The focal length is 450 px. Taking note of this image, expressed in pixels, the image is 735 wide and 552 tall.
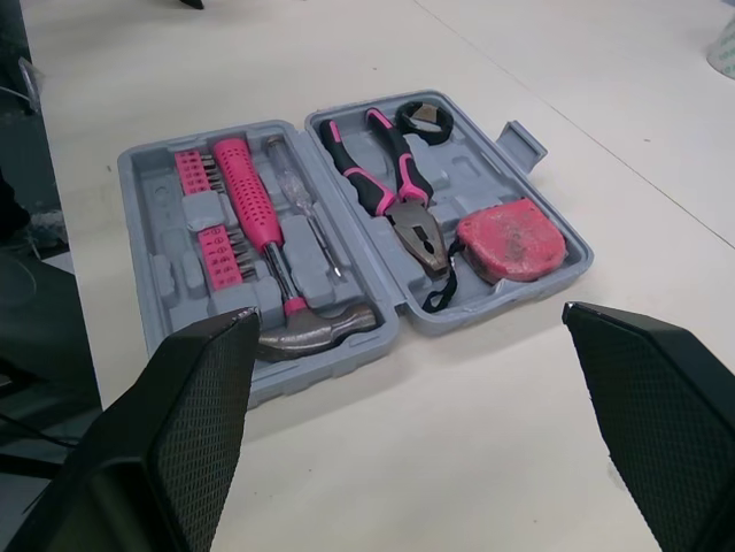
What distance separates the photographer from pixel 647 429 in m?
0.072

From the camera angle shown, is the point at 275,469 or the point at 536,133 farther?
the point at 536,133

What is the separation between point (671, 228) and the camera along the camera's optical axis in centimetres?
31.1

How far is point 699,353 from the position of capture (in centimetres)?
6.7

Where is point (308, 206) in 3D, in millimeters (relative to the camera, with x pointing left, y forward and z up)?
(39, 286, 45)

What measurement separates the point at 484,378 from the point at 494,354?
0.016 meters

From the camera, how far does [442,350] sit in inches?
9.57

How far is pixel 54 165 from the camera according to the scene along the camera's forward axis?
12.51 inches

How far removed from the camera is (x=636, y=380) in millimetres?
74

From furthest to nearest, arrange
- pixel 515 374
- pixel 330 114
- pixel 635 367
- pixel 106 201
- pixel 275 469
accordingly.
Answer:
pixel 330 114 > pixel 106 201 > pixel 515 374 > pixel 275 469 > pixel 635 367

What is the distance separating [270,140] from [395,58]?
7.40 inches

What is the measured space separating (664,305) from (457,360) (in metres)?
0.134

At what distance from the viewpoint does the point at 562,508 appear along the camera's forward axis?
196mm

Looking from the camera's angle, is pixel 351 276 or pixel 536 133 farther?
pixel 536 133

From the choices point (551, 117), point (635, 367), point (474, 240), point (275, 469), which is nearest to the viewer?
point (635, 367)

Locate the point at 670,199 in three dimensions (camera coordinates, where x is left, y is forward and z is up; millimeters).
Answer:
(-220, 330, 57)

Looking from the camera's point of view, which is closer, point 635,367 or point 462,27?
point 635,367

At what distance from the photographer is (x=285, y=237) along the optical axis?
26.8 cm

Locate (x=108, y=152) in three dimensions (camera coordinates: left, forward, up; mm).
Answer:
(192, 329, 92)

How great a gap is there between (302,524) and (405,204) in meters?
0.189

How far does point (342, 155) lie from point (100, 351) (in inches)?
7.52

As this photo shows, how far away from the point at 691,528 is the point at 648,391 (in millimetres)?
19

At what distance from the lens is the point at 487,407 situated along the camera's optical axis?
0.734 ft
